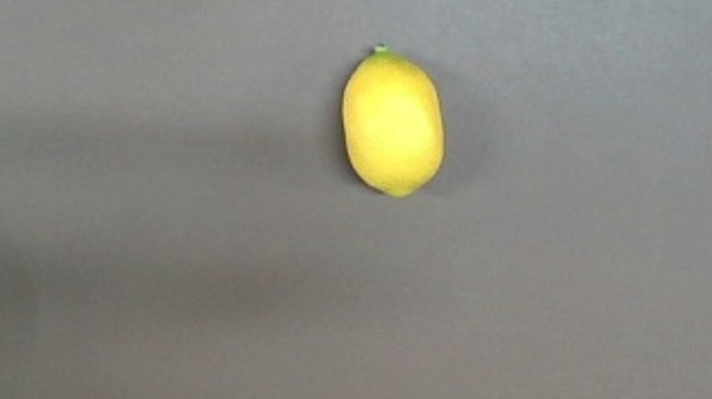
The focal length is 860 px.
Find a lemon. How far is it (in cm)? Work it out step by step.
Position in the image: (391, 125)
Edges: (392, 52), (392, 196)
Span in the image = 196 - 52 = 144 px
Actual span ~ 8.7 cm
Depth = focal length * actual span / span in the image = 860 * 8.7 / 144 = 52.0 cm
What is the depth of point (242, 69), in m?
0.55
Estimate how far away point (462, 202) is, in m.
0.57
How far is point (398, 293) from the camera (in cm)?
57.8
